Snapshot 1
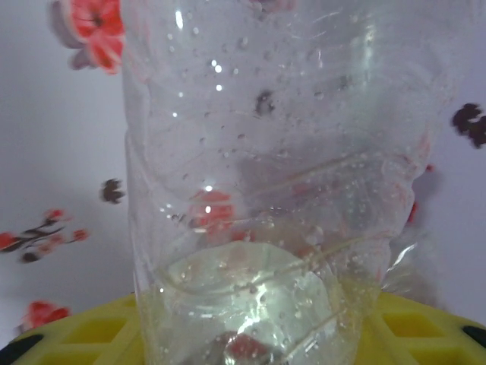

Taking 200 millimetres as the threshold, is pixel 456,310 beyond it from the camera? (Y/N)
Y.

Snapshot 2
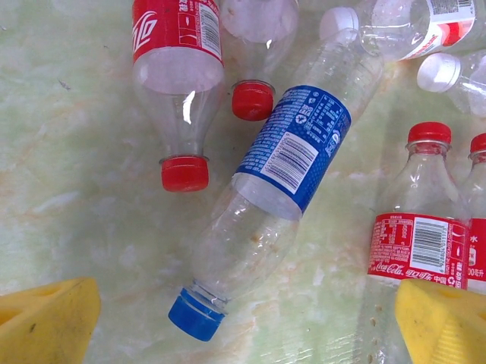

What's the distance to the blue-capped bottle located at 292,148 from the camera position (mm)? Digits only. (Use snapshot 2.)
184

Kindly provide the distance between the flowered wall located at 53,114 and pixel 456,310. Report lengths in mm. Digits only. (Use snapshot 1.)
646

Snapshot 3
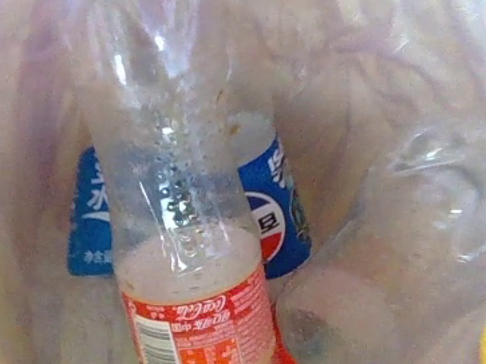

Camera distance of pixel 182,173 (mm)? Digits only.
197

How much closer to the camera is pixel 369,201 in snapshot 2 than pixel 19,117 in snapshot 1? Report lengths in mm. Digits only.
105

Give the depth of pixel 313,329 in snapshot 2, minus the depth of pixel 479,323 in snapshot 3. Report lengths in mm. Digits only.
36

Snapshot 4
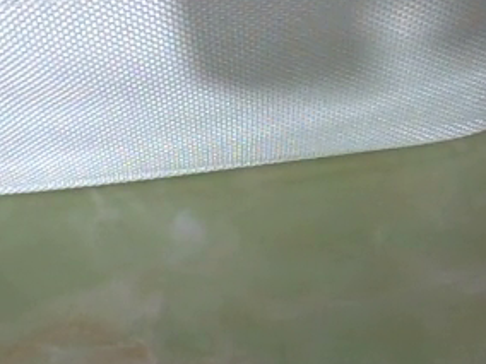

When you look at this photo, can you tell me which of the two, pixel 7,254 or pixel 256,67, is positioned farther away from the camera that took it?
pixel 7,254

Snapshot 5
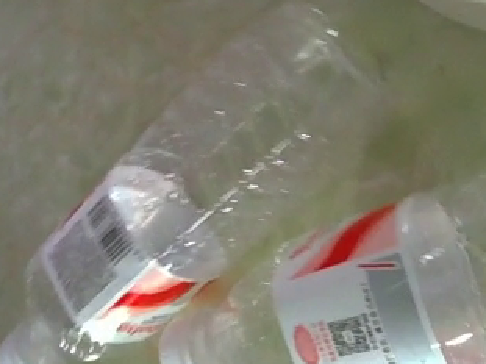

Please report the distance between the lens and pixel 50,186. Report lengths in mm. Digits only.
365

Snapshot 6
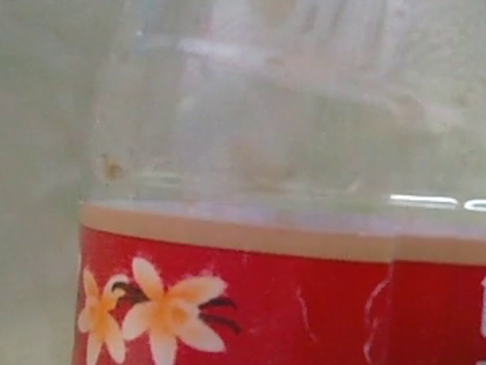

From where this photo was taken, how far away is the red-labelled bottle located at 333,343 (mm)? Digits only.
51

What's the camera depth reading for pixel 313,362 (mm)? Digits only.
52

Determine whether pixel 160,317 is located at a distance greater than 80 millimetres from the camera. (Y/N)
N.

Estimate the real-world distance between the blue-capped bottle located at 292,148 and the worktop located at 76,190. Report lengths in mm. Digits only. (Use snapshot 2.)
153

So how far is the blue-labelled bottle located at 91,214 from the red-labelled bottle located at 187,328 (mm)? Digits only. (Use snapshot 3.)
90

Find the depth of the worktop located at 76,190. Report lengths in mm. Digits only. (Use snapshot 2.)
209

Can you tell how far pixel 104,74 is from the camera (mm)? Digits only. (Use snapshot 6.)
146

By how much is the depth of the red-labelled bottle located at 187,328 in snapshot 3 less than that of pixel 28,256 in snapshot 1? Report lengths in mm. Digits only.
237

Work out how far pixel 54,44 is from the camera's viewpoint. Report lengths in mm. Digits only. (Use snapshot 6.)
144

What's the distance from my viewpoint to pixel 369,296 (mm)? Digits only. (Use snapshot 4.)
179

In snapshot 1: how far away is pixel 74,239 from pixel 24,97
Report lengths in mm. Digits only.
214

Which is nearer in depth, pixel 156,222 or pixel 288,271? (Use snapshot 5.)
pixel 288,271

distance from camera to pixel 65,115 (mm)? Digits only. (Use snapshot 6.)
143

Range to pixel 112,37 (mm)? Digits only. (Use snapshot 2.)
238

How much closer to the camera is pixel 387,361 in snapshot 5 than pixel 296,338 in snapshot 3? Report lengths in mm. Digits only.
49

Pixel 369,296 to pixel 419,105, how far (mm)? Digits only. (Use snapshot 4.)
56

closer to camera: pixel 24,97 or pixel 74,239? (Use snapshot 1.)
pixel 24,97

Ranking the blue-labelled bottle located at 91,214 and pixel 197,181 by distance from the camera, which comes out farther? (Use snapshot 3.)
blue-labelled bottle located at 91,214

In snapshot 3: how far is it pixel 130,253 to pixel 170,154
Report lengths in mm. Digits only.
43

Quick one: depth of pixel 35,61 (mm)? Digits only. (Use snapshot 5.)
391

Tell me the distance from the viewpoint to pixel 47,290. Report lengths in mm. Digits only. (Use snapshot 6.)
139

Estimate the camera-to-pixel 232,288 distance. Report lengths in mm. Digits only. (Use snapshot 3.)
203

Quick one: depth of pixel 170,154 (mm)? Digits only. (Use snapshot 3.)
195

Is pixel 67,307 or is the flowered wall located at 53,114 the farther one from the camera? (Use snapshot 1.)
pixel 67,307

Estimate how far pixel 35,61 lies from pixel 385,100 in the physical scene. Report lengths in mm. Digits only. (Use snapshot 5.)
243

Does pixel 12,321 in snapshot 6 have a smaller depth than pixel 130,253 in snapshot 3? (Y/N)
Y.

